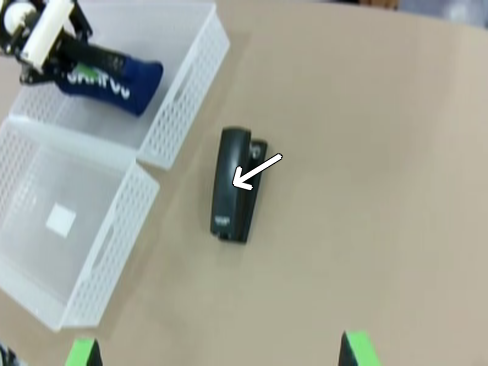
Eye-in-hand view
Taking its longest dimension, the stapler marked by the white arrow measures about twelve centimetres.
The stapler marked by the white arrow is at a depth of forty-five centimetres.
